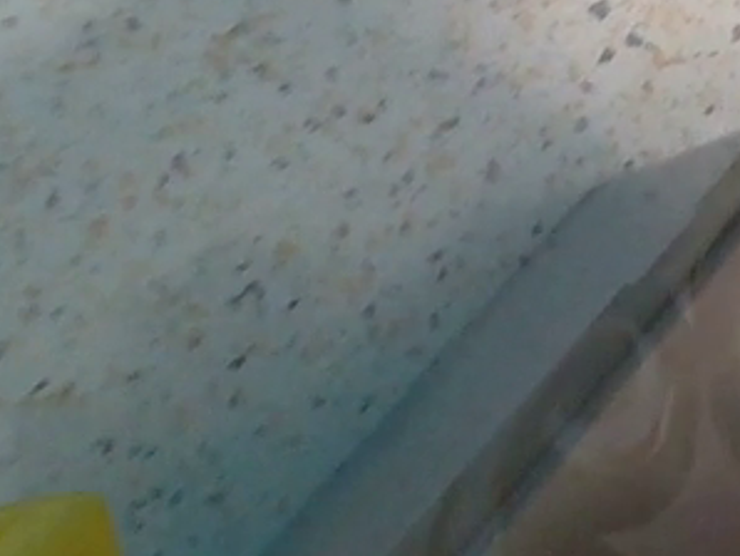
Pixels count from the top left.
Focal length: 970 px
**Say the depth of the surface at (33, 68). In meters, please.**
0.163 metres.

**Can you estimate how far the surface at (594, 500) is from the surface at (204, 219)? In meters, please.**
Somewhere around 0.100 metres.

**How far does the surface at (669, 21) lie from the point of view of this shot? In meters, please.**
Its depth is about 0.179 metres.

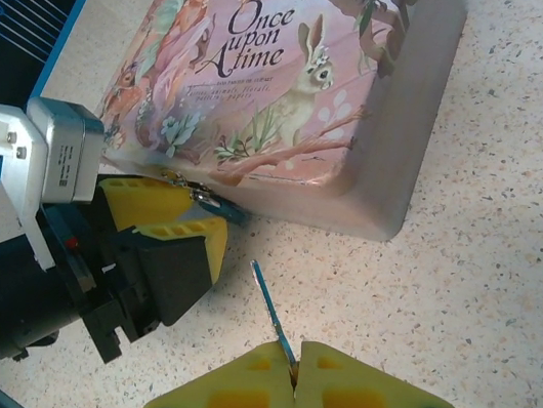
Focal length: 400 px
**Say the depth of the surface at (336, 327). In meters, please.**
0.232 metres.

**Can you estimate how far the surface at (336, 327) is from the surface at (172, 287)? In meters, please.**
Somewhere around 0.097 metres.

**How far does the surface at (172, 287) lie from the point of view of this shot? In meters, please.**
Its depth is about 0.222 metres.

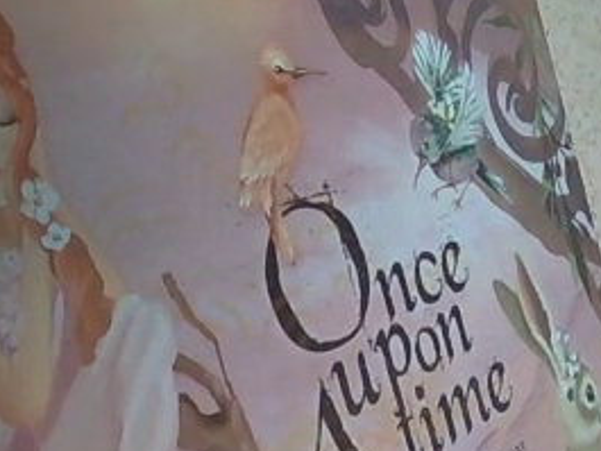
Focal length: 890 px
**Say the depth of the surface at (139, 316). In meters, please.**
0.126 metres.

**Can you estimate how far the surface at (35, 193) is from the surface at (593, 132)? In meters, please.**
Somewhere around 0.374 metres.

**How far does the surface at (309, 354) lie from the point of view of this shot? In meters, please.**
Its depth is about 0.149 metres.

